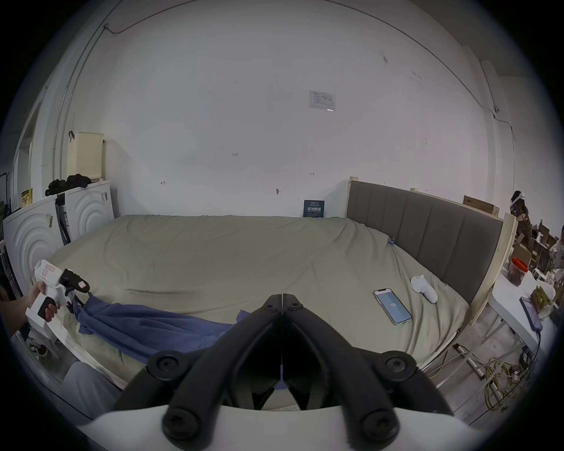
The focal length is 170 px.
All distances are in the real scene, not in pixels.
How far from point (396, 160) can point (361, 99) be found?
684 millimetres

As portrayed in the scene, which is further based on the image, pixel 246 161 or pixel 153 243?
pixel 246 161

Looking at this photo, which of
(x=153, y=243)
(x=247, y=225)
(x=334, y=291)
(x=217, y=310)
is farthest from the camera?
(x=247, y=225)

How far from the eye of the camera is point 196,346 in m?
0.247

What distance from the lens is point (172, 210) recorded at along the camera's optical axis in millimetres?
1243

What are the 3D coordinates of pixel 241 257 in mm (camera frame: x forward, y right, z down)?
(632, -158, 124)

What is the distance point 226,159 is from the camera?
1184 mm

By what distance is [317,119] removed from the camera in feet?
3.785

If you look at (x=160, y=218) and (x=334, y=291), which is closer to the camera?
(x=334, y=291)

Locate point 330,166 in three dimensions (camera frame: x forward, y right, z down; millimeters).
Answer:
(1290, 404, -488)

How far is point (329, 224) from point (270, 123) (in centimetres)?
87.9

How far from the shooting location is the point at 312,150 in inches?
48.56

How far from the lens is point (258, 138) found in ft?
3.813

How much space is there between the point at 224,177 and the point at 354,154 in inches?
43.66

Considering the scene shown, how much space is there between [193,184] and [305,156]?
93.5 centimetres

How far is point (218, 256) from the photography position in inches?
24.68

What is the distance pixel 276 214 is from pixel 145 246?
98.4 cm

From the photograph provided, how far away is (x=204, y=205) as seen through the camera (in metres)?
1.269

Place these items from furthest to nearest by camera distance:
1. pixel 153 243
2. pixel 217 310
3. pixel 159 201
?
pixel 159 201
pixel 153 243
pixel 217 310

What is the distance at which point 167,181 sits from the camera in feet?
3.833

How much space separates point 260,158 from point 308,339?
1.298 m

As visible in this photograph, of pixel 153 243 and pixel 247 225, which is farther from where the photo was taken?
pixel 247 225

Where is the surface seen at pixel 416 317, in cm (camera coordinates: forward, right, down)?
(32.2, 37.9, 26.0)
